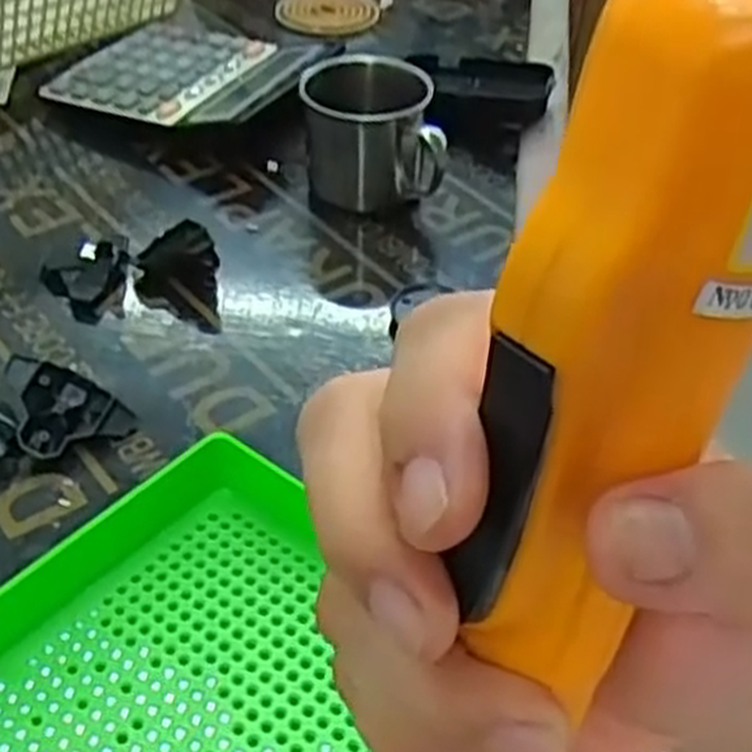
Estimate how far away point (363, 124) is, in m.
0.592
